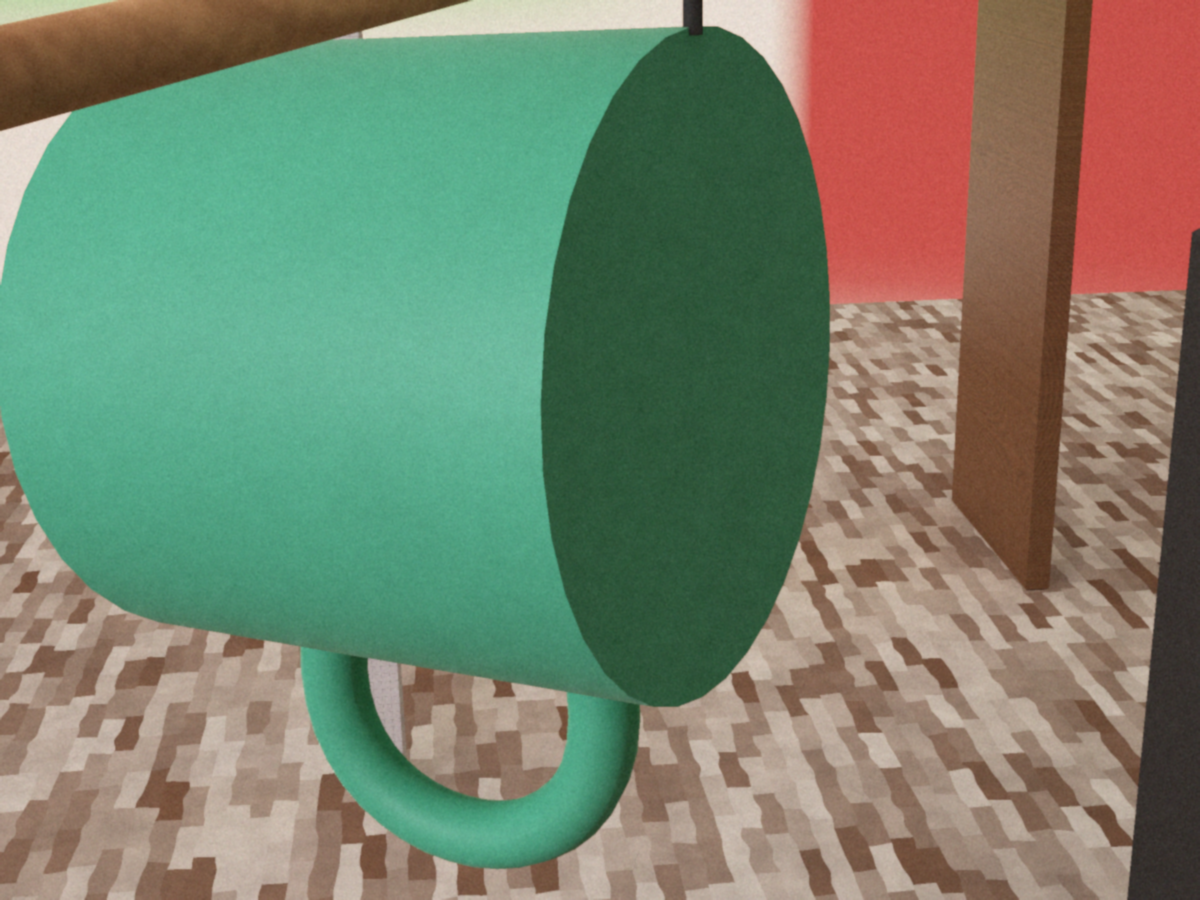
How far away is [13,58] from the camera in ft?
0.340

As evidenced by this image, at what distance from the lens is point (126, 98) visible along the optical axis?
217 mm

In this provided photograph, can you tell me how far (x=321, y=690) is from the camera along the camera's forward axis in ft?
0.828

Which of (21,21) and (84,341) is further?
(84,341)

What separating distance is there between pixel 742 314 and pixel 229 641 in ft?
7.613

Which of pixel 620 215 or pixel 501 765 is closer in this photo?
pixel 620 215

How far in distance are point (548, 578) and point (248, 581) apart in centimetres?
4.5

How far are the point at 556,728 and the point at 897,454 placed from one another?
3.986 ft

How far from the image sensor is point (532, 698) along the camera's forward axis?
7.441 ft

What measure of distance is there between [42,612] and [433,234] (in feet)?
8.302

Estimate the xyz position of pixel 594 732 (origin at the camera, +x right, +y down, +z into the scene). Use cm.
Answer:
(-0.1, 3.8, 23.0)

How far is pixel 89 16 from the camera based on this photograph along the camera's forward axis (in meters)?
0.111

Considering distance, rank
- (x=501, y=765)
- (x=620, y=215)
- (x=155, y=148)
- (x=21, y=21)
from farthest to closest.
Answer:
(x=501, y=765)
(x=155, y=148)
(x=620, y=215)
(x=21, y=21)

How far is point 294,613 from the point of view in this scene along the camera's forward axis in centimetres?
21.0

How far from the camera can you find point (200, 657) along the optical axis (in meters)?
2.404

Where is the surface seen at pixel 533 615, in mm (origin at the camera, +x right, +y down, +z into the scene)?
(-7, 18, 188)

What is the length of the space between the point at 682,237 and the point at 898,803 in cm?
188.3

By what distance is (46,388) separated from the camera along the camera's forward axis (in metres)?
0.208

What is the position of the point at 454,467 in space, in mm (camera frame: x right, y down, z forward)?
(-16, 2, 181)

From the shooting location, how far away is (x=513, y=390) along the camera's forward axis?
0.176m

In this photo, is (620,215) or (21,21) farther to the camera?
(620,215)

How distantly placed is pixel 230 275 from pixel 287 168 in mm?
14

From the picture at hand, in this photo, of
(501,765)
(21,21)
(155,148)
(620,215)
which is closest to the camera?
(21,21)
